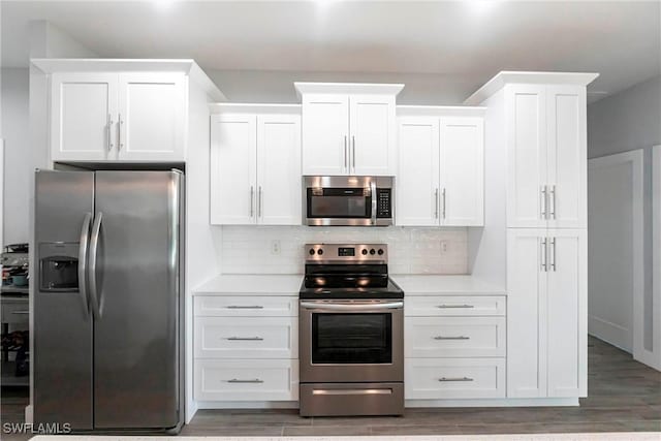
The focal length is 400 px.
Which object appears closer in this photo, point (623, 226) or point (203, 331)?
point (203, 331)

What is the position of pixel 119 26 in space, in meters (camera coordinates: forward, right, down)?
(2.80, -1.49, -1.37)

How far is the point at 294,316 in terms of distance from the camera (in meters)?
2.81

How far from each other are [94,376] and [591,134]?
5342 mm

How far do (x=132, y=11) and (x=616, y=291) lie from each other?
5.17 meters

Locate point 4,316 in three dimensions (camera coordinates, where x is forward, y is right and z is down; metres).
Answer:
(3.20, -2.63, 0.77)

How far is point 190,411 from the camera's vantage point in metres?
2.73

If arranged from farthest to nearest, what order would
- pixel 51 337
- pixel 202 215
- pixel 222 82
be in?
pixel 222 82 > pixel 202 215 > pixel 51 337

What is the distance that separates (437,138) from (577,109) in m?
1.00

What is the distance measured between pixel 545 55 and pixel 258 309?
10.1 feet

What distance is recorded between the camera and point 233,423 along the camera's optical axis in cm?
269

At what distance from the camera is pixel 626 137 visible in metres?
4.08

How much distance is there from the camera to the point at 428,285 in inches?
121

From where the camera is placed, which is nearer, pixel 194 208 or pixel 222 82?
pixel 194 208

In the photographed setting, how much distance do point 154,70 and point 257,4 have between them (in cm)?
80

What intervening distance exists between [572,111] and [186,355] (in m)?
3.21

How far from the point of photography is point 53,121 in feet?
8.58

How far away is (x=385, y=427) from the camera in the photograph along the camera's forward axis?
2.64m

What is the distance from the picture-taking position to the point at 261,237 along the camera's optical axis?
11.6 feet

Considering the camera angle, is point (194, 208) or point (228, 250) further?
point (228, 250)

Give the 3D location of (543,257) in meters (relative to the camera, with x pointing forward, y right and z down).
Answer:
(2.86, 1.54, 0.27)

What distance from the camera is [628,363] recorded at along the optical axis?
12.5ft

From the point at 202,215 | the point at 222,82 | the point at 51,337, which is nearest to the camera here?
the point at 51,337
